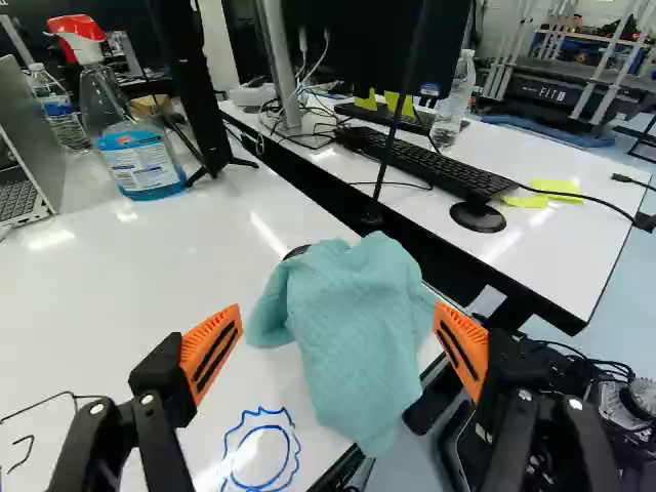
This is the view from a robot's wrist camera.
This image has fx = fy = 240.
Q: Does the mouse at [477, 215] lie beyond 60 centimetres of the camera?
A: nope
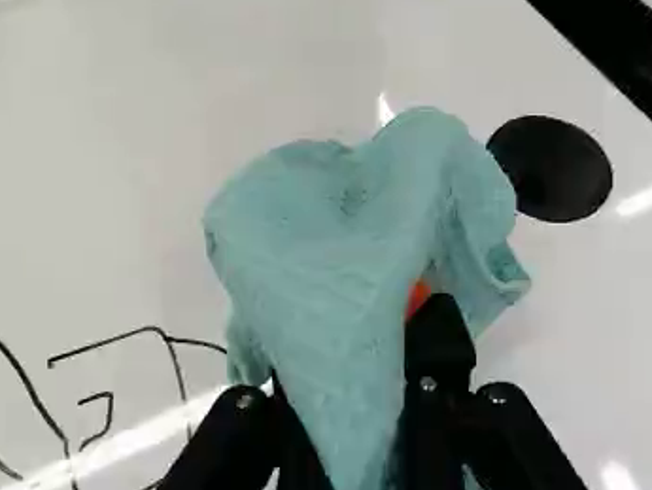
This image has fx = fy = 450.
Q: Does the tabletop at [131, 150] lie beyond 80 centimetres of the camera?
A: nope
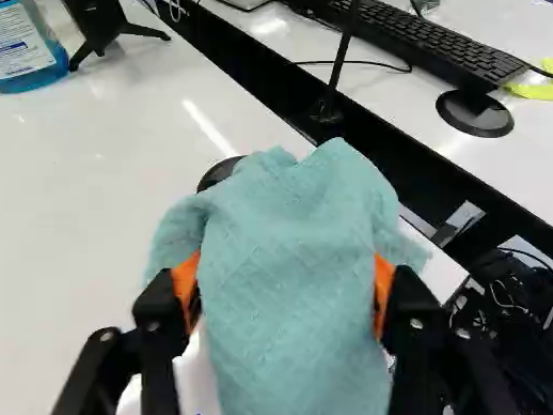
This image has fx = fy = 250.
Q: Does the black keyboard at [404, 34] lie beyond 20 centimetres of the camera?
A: yep
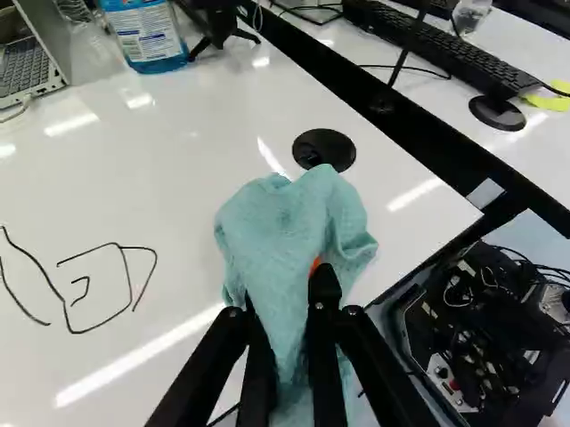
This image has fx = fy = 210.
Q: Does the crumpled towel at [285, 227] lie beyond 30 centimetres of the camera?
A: nope
